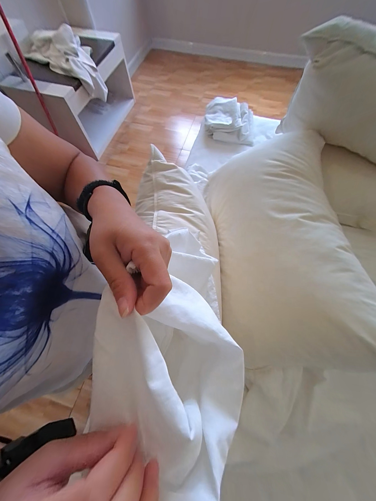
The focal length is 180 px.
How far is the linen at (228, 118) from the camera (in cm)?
101.4
